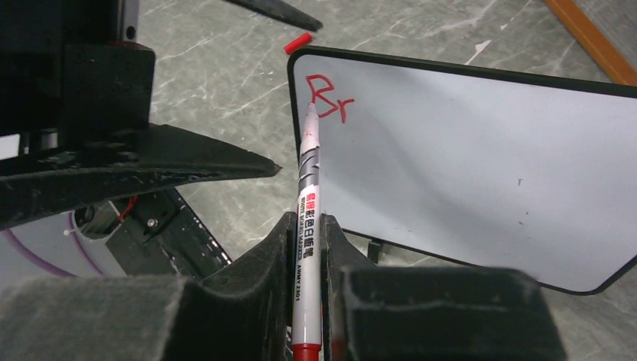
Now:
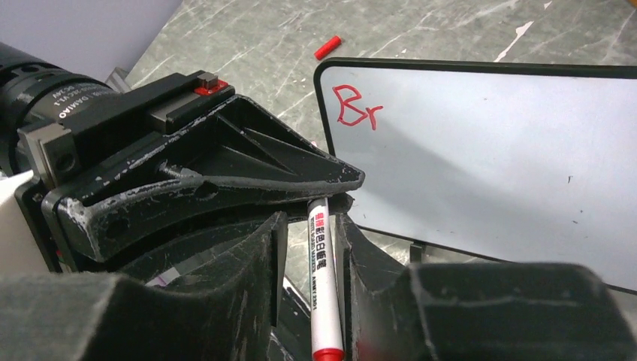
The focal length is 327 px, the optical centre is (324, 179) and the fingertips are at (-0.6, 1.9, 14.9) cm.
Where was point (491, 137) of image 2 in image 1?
[453, 137]
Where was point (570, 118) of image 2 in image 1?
[523, 124]
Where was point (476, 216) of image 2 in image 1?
[433, 215]
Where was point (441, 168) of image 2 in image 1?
[404, 166]
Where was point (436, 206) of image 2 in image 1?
[397, 203]
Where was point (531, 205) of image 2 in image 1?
[484, 206]
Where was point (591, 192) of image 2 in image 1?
[537, 195]
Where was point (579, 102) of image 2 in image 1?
[532, 109]
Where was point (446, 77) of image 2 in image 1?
[417, 74]
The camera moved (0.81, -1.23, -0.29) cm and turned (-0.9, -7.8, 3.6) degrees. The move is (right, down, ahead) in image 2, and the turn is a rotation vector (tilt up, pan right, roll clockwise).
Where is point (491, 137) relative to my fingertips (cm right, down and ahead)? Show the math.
Match in image 1: (453, 137)
Lens distortion: small
Corrected for the turn = (453, 137) rotated by (0.9, 7.8, -3.6) degrees = (505, 119)
Shift in y = 119 - 137 = -18 px
Pixels from centre = 119 - 179 = -60 px
Depth = (focal length × move down - pixels from centre × move ahead) / shift = (327 × (-1.23) - (-60) × (-0.29)) / (-18) = (-402.21 - 17.4) / (-18) = -419.61 / (-18) = 23.3 cm
Right of the camera = (x - centre x) × depth / focal length = (491 - 324) × 23.3 / 327 = 11.9 cm
Down from the camera = (y - centre y) × depth / focal length = (137 - 179) × 23.3 / 327 = -3.0 cm
Offset = (right, down, depth) - fingertips = (11.9, -3.0, 23.3) - (-0.6, 1.9, 14.9) = (12.5, -4.9, 8.4) cm
Between the fingers? no
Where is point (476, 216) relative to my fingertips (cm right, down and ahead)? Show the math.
Match in image 1: (433, 215)
Lens distortion: small
Corrected for the turn = (433, 215) rotated by (0.9, 7.8, -3.6) degrees = (487, 203)
Shift in y = 203 - 216 = -13 px
Pixels from centre = 203 - 179 = 24 px
Depth = (focal length × move down - pixels from centre × move ahead) / shift = (327 × (-1.23) - 24 × (-0.29)) / (-13) = (-402.21 - (-6.96)) / (-13) = -395.25 / (-13) = 30.4 cm
Right of the camera ≈ 14.3 cm
Down from the camera ≈ 3.5 cm
Offset = (right, down, depth) - fingertips = (14.3, 3.5, 30.4) - (-0.6, 1.9, 14.9) = (14.9, 1.6, 15.5) cm
Between the fingers? no
